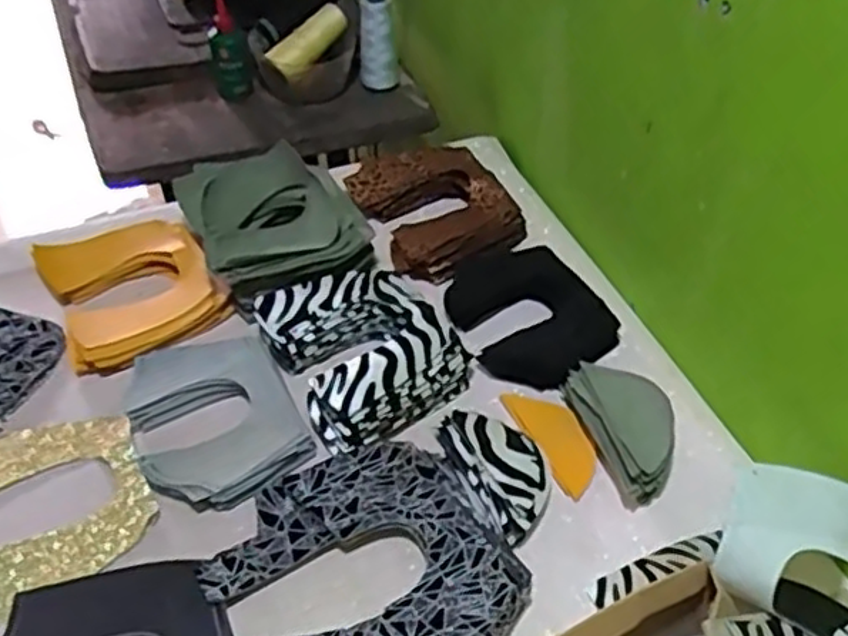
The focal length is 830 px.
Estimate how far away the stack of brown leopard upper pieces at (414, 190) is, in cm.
84.5
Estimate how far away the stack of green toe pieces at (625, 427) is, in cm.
68.1
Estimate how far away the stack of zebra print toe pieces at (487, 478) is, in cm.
64.8
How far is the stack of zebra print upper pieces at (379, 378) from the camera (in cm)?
71.1
